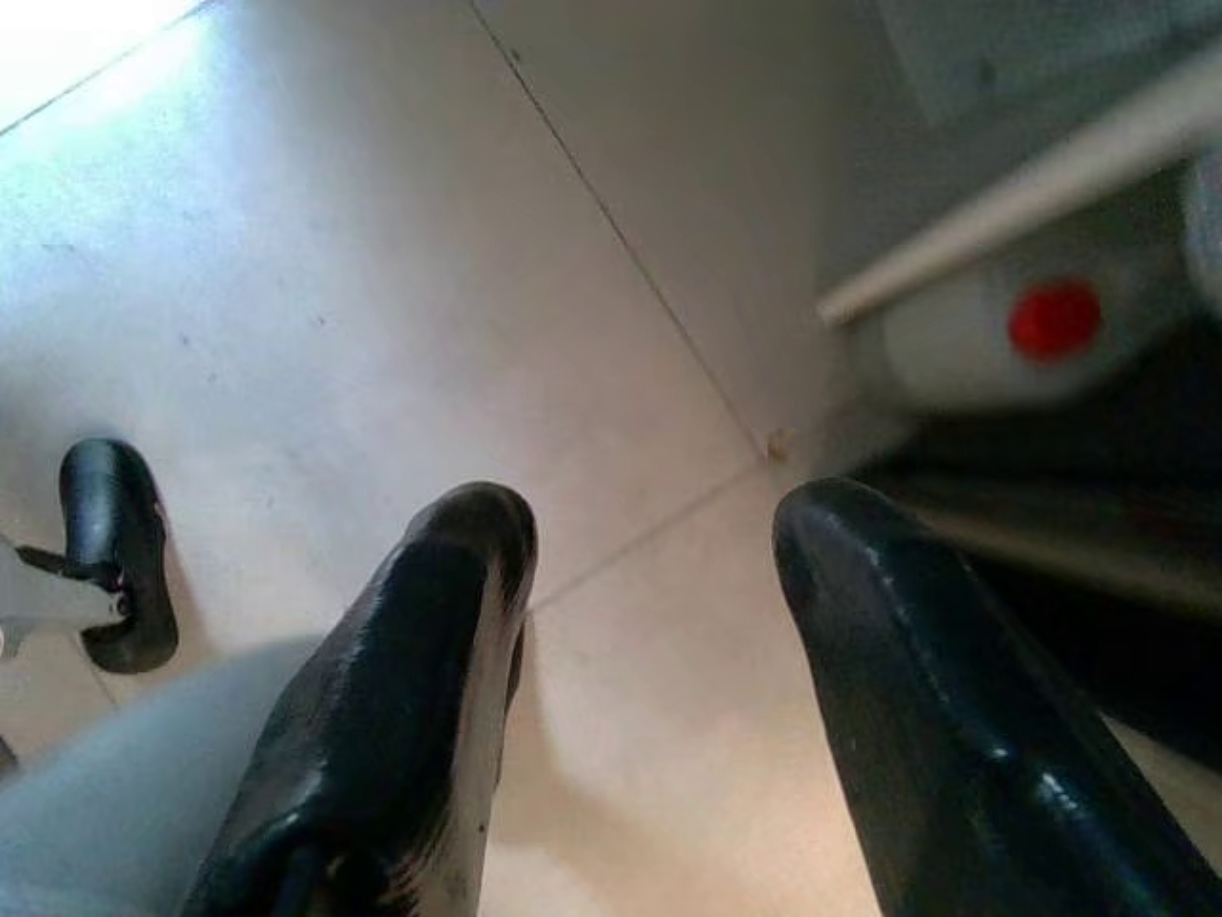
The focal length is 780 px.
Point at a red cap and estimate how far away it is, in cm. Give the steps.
Pixel: (1032, 323)
Endpoints: (1054, 281), (1054, 360)
Size in the image = 360 - 281 = 79 px
True size ~ 4.6 cm
Depth = focal length * true size / size in the image = 780 * 4.6 / 79 = 45.4 cm
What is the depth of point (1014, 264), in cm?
44.4
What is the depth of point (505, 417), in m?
0.662
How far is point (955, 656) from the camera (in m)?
0.062
